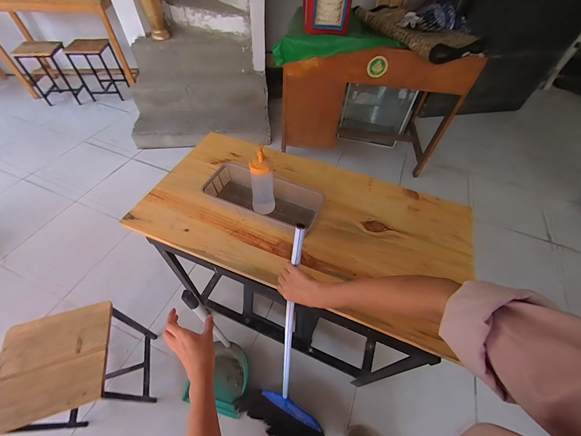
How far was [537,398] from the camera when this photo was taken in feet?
0.671

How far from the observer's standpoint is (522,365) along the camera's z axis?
0.718 ft

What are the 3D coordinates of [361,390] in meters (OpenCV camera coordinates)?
(0.325, 0.794, 1.155)

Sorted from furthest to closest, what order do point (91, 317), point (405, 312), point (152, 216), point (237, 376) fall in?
point (237, 376)
point (91, 317)
point (152, 216)
point (405, 312)

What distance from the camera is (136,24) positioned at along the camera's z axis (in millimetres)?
2021

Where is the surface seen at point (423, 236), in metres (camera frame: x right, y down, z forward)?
(0.394, 0.056, 0.745)

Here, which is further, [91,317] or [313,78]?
[313,78]

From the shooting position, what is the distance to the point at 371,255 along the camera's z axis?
695 mm

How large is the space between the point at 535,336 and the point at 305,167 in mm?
714

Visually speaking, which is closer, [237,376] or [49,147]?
[237,376]

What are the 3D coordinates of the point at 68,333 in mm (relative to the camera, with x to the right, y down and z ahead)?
(-697, 363, 786)

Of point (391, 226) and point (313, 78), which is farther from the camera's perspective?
point (313, 78)

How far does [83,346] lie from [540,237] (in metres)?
2.611

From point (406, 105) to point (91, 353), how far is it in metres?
2.822

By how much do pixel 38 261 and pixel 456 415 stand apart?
2.275 metres

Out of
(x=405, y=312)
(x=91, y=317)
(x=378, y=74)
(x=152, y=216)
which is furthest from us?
(x=378, y=74)

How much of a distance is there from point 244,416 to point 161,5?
2791 mm

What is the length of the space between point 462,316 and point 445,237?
0.542 metres

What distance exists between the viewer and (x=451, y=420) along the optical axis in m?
0.980

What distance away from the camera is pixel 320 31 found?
1367 mm

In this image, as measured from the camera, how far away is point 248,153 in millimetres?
940

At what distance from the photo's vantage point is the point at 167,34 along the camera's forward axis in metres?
2.057

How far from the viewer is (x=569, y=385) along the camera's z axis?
185mm
